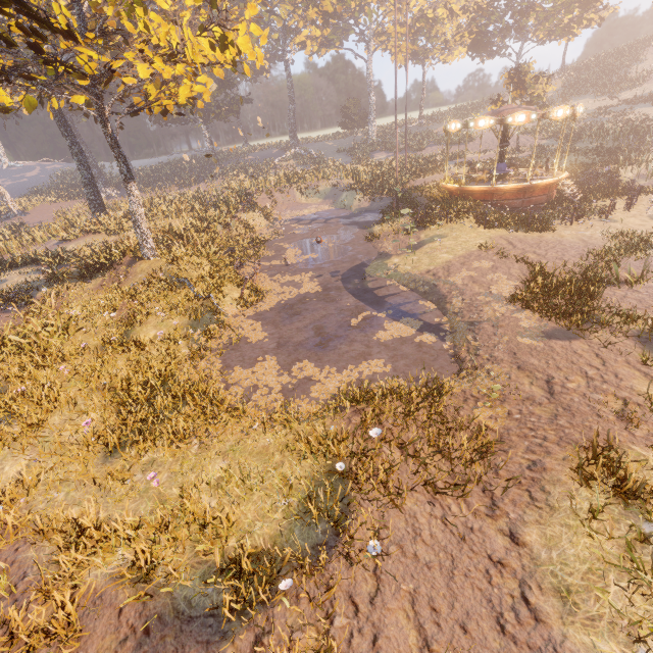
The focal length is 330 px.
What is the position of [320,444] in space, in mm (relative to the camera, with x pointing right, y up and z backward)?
(-101, -2126, -5891)

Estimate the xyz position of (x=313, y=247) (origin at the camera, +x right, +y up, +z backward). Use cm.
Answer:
(-77, 480, -1983)

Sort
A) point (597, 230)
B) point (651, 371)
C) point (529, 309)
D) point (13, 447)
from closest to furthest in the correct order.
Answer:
point (651, 371)
point (13, 447)
point (529, 309)
point (597, 230)

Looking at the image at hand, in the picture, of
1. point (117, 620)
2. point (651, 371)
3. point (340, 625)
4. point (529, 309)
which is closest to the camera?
point (340, 625)

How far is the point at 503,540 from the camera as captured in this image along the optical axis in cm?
471

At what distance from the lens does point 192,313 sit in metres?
12.0

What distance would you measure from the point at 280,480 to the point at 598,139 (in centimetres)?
3952

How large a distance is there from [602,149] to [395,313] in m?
31.6

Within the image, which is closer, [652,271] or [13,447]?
[13,447]

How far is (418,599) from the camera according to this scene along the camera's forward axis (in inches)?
167

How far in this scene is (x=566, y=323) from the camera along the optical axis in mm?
8977

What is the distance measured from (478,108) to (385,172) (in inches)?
1541

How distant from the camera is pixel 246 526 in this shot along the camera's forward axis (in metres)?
5.14

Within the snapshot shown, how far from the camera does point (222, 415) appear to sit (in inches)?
306

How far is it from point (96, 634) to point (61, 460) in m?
4.48

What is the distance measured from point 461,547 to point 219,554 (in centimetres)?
349

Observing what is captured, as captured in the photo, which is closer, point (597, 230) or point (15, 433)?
point (15, 433)

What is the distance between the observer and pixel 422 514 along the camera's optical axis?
5070 millimetres

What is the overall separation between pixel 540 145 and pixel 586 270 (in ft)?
102

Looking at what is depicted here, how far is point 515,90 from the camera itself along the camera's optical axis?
1289 inches

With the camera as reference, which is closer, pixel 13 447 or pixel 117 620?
pixel 117 620

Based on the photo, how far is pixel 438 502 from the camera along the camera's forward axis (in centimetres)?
526

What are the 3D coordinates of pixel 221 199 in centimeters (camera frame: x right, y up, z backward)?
(-913, 1109, -2850)
